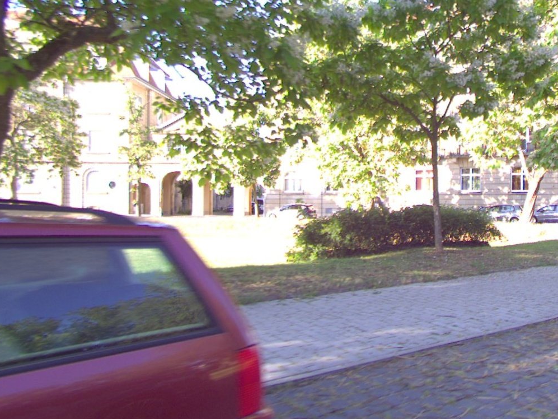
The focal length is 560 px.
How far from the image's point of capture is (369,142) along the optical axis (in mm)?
31673

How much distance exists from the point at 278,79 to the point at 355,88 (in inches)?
130

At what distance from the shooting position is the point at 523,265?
36.0 feet

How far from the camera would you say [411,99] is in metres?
12.8

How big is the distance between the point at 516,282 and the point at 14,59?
782cm

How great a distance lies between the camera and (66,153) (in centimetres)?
5096

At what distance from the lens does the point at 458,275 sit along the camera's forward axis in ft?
32.1

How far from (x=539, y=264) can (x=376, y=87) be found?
5.02 metres

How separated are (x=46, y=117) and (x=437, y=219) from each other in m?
42.6

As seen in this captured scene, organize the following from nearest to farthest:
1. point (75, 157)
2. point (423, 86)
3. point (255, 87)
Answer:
point (255, 87) → point (423, 86) → point (75, 157)

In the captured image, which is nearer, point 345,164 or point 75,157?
point 345,164

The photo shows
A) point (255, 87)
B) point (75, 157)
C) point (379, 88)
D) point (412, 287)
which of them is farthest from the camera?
point (75, 157)

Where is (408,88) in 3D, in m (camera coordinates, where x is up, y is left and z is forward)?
(2.46, -2.75, 11.46)

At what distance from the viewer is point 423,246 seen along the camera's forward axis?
40.9ft

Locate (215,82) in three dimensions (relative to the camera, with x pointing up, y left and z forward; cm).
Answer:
(207, 103, 959)

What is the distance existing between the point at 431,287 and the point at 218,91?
460 centimetres

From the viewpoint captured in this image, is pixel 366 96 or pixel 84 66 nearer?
pixel 366 96

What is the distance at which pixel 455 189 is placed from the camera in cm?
4916

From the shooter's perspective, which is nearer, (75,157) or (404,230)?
(404,230)

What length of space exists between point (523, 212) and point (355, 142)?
10567 millimetres

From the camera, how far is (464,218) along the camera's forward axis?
46.7 feet

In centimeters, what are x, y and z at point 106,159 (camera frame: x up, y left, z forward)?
(510, 1785, 6173)

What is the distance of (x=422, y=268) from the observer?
9963mm
